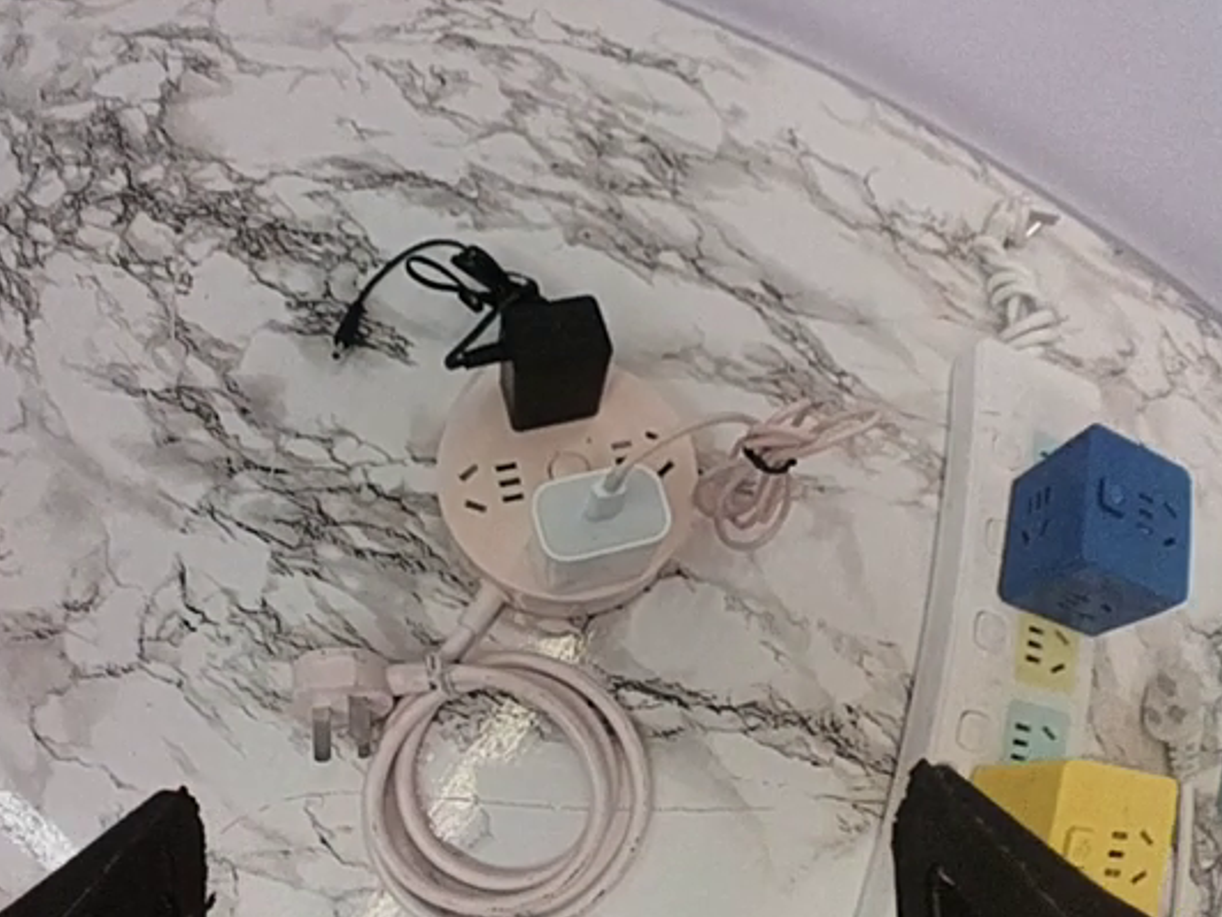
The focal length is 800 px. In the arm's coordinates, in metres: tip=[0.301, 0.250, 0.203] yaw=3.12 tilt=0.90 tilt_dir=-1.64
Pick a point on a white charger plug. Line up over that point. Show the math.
White charger plug: at (593, 534)
Where the gripper would land: (506, 813)
Error right in the image ≈ 0.025 m
Error up in the image ≈ 0.087 m
Image right, in the arm's axes = (cos(yaw), sin(yaw)) = (cos(3.12), sin(3.12)) = (-1.000, 0.022)
Image up, in the arm's axes = (-sin(yaw), cos(yaw)) = (-0.022, -1.000)
Move = error right * image right + error up * image up = 0.025 * (-1.000, 0.022) + 0.087 * (-0.022, -1.000) = (-0.027, -0.086) m
Target = tip + move = (0.301, 0.250) + (-0.027, -0.086) = (0.274, 0.164) m
Length of the move = sqrt((-0.027)^2 + (-0.086)^2) = 0.090 m
Lined up before moving (within 0.02 m)? 0.090 >= 0.02, so no
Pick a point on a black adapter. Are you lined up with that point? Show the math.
Black adapter: at (554, 345)
Where the gripper would land: (506, 813)
Error right in the image ≈ 0.014 m
Error up in the image ≈ 0.151 m
Image right, in the arm's axes = (cos(yaw), sin(yaw)) = (cos(3.12), sin(3.12)) = (-1.000, 0.022)
Image up, in the arm's axes = (-sin(yaw), cos(yaw)) = (-0.022, -1.000)
Move = error right * image right + error up * image up = 0.014 * (-1.000, 0.022) + 0.151 * (-0.022, -1.000) = (-0.017, -0.151) m
Target = tip + move = (0.301, 0.250) + (-0.017, -0.151) = (0.284, 0.099) m
Length of the move = sqrt((-0.017)^2 + (-0.151)^2) = 0.152 m
Lined up (within 0.02 m)? 0.152 >= 0.02, so no
